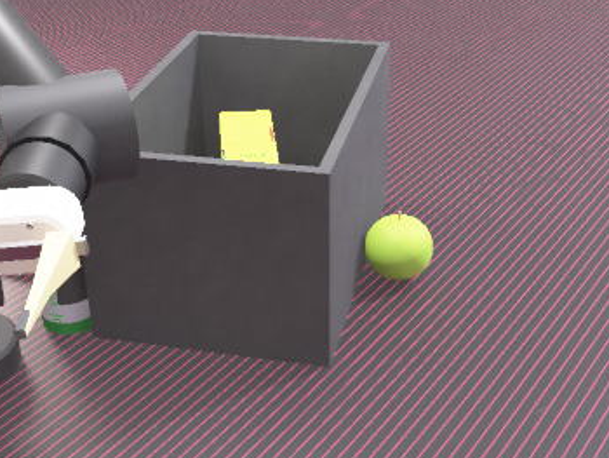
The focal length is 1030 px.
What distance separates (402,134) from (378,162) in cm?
30.7

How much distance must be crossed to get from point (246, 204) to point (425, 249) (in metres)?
0.270

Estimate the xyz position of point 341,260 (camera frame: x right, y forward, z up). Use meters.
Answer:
(0.039, 1.064, -0.032)

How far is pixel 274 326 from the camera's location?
1046mm

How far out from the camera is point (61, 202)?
0.700 metres

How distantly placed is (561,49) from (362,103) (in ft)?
2.993

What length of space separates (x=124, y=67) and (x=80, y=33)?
0.225 m

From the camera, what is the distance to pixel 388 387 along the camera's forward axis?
3.363 feet

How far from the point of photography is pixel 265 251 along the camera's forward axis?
1.005m

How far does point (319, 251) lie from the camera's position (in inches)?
39.00

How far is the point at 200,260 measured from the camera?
102.7 cm

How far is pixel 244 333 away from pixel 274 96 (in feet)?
1.275

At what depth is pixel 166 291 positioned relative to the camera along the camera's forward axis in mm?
1055

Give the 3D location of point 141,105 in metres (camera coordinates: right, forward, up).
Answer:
(-0.182, 1.142, 0.138)

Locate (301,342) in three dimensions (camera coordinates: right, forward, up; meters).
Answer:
(-0.003, 1.047, -0.115)

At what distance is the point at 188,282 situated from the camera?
3.424ft

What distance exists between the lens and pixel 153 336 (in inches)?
42.82
